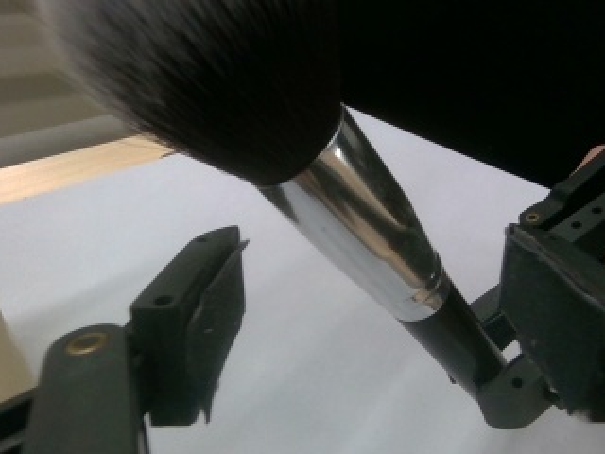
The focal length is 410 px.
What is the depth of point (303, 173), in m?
0.07
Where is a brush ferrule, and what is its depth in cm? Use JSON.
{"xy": [343, 201], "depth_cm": 7.2}
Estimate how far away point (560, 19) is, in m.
0.77
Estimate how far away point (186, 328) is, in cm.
6.7
